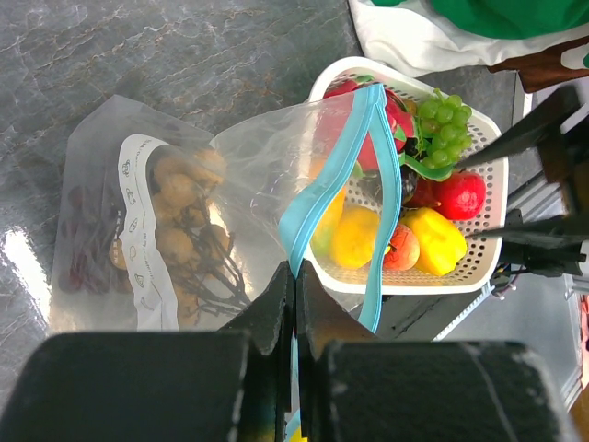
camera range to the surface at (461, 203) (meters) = 0.50
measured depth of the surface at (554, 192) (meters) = 0.79
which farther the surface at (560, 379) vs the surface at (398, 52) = surface at (560, 379)
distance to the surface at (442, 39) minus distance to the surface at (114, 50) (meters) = 0.17
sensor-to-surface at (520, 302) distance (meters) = 0.74
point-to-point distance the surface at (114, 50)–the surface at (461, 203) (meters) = 0.45
